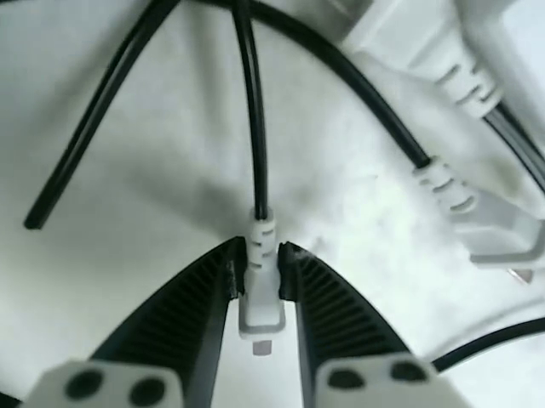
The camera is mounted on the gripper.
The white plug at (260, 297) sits 0.12 metres from the camera.
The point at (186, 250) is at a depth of 0.13 metres.
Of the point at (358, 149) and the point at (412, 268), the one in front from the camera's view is the point at (358, 149).
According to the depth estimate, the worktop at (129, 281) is 0.13 metres from the camera.
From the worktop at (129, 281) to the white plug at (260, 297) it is 0.05 metres.
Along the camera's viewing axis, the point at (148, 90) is 0.10 metres out.
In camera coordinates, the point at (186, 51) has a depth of 0.09 metres.
